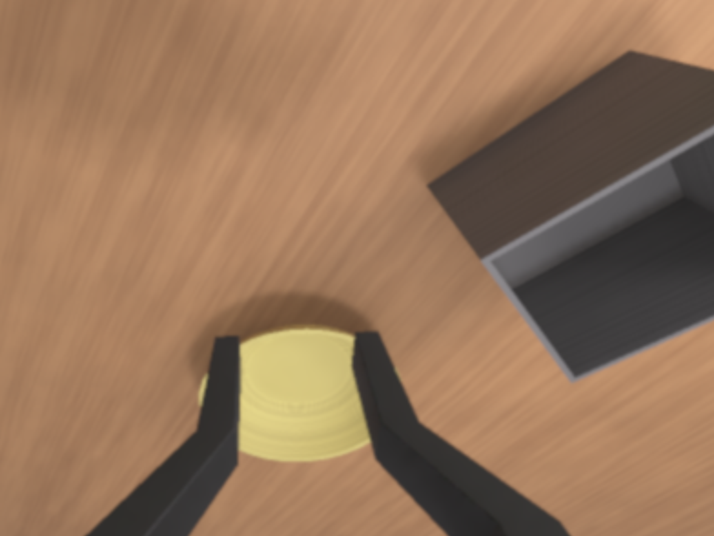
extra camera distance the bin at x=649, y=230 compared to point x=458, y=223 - 2.5 inches
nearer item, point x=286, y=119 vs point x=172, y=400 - point x=286, y=119
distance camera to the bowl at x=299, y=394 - 13.2 inches
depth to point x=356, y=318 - 11.9 inches
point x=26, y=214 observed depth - 8.3 inches
